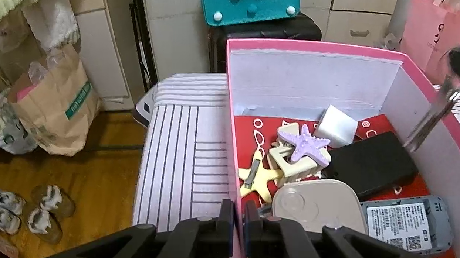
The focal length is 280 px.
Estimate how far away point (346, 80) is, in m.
0.286
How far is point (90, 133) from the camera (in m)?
1.183
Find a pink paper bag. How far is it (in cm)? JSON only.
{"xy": [436, 32], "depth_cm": 72.7}
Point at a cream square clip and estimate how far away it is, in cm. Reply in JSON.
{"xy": [287, 166], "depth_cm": 24.4}
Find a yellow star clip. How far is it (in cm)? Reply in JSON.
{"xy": [257, 180], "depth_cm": 25.4}
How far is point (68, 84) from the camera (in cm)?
83.8
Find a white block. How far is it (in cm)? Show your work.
Position in the image: (338, 126)
Edges: (320, 118), (353, 140)
Apparent size = sqrt((353 - 320)^2 + (140 - 118)^2) = 40 px
True size ≈ 4.3 cm
Depth = focal length * true size / apparent size = 280 * 4.3 / 40 = 30.1 cm
